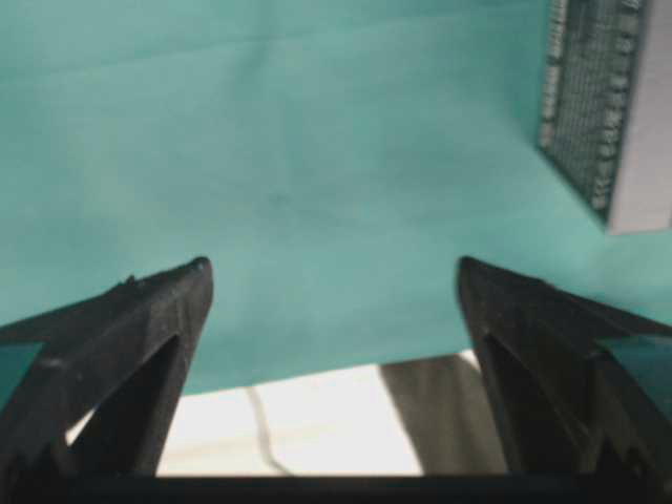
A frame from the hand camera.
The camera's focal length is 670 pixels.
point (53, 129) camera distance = 33.3cm
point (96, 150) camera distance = 34.2cm
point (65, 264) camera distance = 37.6cm
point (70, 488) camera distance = 9.8cm
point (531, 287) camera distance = 13.2cm
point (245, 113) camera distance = 34.0cm
